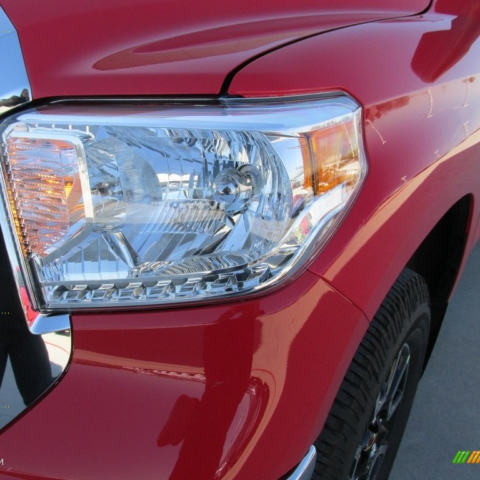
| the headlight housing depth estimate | 104.6 cm |
